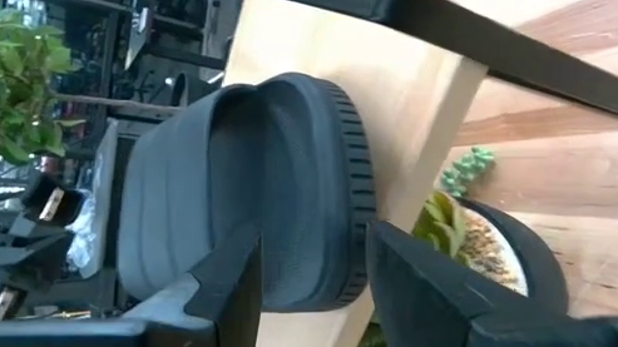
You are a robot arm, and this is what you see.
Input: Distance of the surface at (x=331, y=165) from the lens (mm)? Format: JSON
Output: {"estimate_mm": 128}
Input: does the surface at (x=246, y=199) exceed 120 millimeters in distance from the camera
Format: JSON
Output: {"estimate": true}
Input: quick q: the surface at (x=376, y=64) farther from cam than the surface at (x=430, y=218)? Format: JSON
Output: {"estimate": false}
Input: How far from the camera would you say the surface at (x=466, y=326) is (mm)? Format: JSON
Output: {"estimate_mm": 61}
